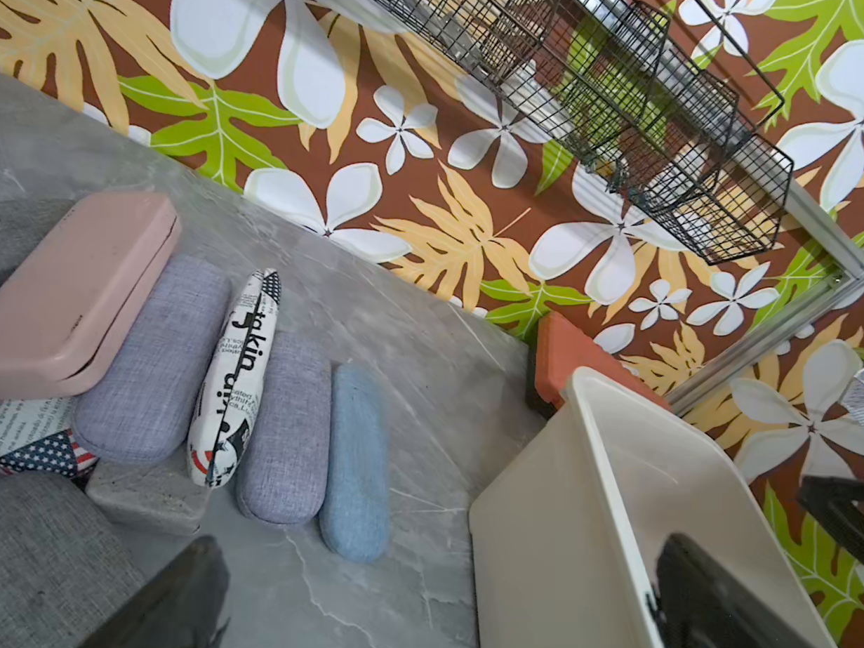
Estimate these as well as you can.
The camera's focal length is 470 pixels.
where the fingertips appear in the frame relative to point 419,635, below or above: above
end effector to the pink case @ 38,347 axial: 14.9 cm
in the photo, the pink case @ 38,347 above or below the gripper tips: above
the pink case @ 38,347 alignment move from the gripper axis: 21.2 cm to the left; 4.6 cm down
